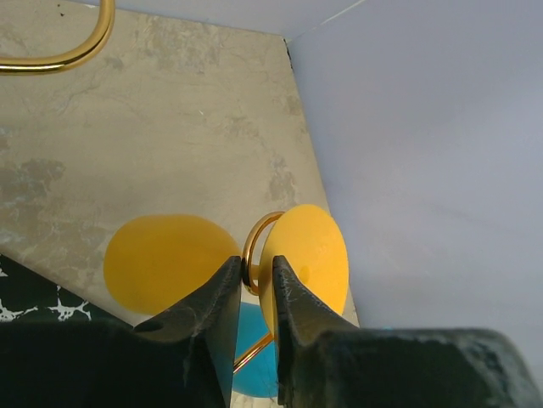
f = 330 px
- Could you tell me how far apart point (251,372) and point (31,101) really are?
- In the real scene, point (251,372) and point (31,101) are separated by 13.6 in, point to point.
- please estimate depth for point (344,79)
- The range from the camera to point (344,79) is 27.7 in.
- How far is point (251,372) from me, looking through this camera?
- Measured from the camera, point (251,372) is 10.7 in away.
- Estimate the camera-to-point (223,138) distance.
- Point (223,138) has a depth from the camera of 21.2 in.
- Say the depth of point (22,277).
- In camera coordinates, point (22,277) has a depth of 11.8 in.
